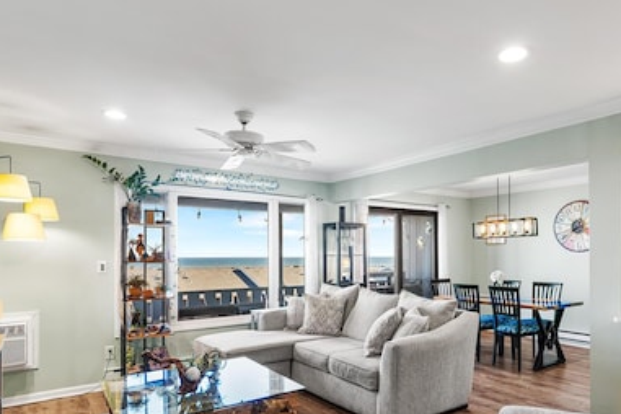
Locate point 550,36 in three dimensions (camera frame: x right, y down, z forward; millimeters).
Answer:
(1312, -920, 2269)

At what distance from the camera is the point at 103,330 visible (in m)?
4.59

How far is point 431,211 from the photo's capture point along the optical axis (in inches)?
303

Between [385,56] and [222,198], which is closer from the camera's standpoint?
[385,56]

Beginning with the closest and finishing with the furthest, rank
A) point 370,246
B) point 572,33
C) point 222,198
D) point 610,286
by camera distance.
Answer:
1. point 572,33
2. point 610,286
3. point 222,198
4. point 370,246

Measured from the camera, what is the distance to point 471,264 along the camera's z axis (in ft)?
26.2

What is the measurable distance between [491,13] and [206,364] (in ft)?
9.36

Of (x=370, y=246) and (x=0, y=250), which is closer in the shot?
(x=0, y=250)

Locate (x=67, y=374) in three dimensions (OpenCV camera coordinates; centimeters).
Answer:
(-232, 164, 437)

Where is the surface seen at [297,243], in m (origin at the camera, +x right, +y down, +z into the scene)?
(-0.14, 0.53, 6.06)

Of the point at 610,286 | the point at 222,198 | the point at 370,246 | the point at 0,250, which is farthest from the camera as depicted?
the point at 370,246

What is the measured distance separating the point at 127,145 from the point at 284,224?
2114 millimetres

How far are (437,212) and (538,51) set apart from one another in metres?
5.51

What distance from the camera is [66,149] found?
4.63 m

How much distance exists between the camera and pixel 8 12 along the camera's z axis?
2342mm

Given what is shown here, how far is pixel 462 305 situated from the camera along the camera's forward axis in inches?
217

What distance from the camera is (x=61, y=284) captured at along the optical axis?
4439 millimetres

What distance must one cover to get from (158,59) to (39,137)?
236 centimetres

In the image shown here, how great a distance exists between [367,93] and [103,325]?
11.6 ft

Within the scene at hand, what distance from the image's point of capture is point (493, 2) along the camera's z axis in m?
2.00

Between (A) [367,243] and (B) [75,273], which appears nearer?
(B) [75,273]

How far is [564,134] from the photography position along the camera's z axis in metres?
3.45

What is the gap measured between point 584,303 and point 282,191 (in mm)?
4692
